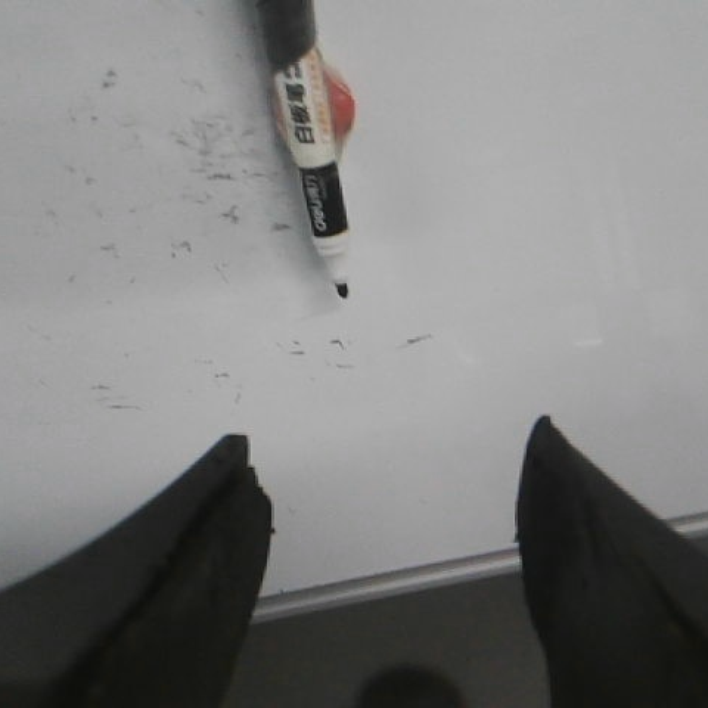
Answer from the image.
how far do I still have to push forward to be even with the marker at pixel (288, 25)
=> Approx. 15.3 centimeters
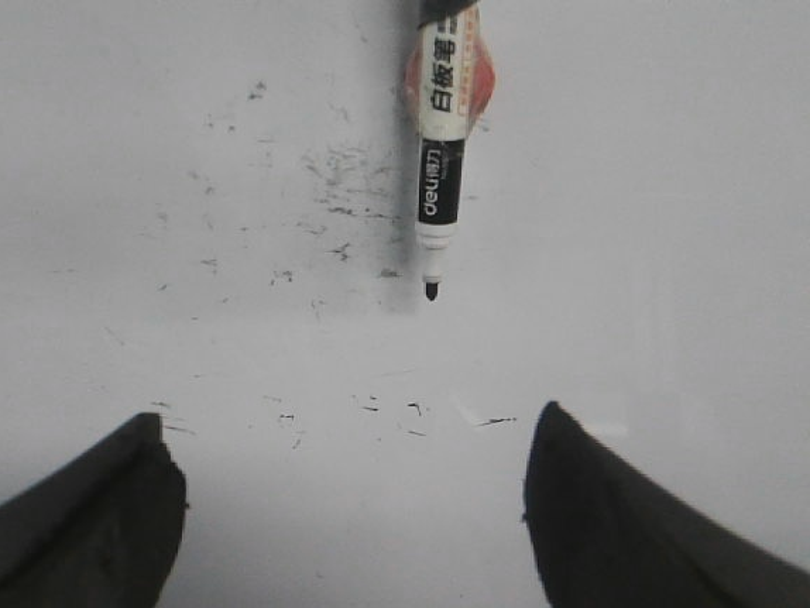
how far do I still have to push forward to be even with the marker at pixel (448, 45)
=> Approx. 12.3 centimeters
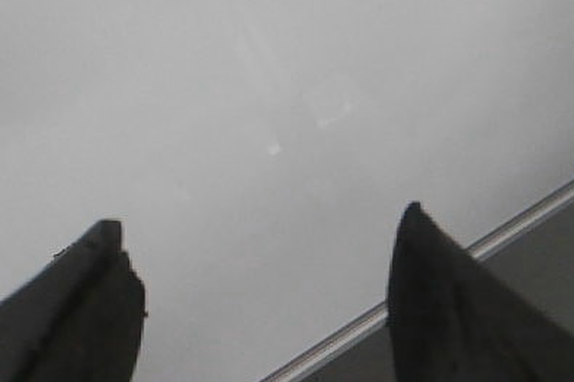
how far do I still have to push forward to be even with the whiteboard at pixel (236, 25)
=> Approx. 22.5 centimeters
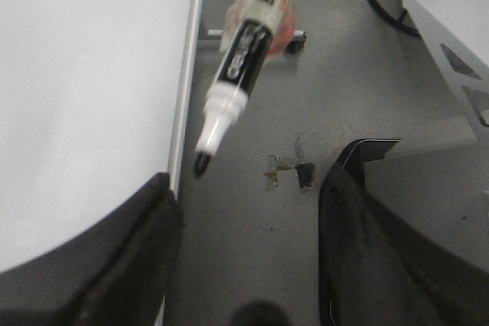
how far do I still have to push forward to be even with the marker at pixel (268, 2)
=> Approx. 6.3 centimeters
